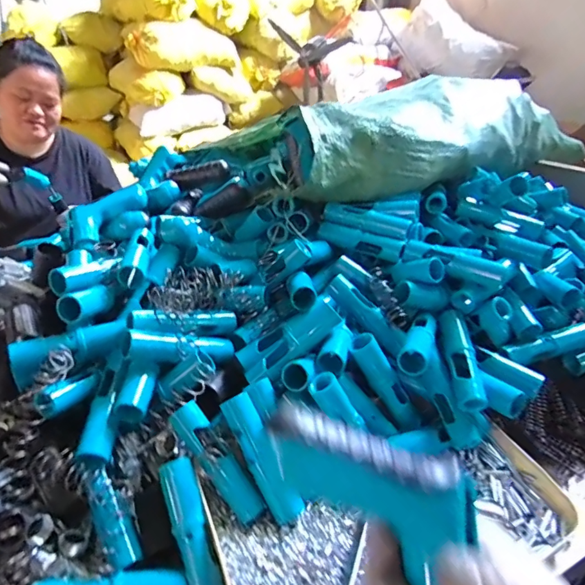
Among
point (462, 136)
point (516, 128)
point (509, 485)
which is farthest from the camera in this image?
point (516, 128)

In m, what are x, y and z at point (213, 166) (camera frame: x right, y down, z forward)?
(-0.124, -0.196, 0.705)

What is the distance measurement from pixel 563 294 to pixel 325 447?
480mm

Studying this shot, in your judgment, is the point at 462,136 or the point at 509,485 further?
the point at 462,136

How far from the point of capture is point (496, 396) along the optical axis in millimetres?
467

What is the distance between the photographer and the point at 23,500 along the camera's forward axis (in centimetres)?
42.8

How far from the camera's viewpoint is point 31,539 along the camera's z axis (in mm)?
386

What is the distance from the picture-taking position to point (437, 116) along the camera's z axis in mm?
691

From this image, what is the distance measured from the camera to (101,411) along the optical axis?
437 millimetres

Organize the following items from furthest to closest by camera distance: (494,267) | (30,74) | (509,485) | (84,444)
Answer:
1. (30,74)
2. (494,267)
3. (509,485)
4. (84,444)

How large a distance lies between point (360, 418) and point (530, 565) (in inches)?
8.69

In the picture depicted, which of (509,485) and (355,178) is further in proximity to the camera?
(355,178)

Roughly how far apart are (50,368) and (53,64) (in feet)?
3.82

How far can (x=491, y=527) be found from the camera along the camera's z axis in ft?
0.81

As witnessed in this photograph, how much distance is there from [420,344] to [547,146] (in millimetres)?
759

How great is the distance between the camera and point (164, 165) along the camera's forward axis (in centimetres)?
82.0

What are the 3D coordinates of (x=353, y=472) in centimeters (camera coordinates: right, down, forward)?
(3.0, 8.8, 21.7)

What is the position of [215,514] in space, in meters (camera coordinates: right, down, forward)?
(-0.070, 0.203, 0.406)

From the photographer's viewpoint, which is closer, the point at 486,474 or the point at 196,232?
the point at 486,474

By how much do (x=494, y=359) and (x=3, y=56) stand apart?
1.43 m

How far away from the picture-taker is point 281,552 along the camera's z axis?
384mm

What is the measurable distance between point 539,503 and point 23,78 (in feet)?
4.79

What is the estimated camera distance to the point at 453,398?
18.68 inches
